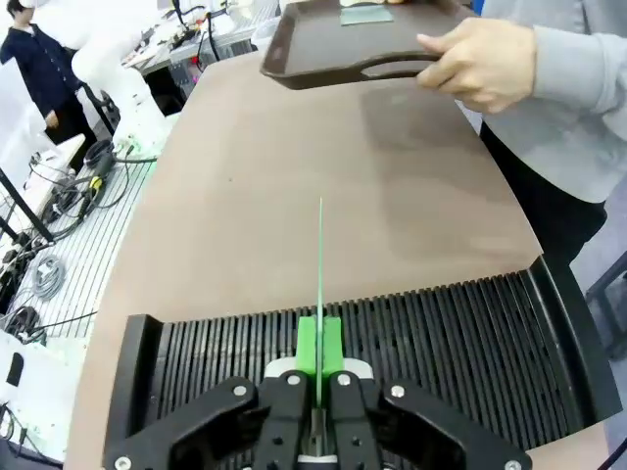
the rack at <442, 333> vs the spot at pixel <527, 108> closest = the rack at <442, 333>
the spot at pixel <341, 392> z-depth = 9.7 cm
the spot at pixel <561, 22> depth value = 28.1 cm
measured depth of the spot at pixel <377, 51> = 39.0 cm
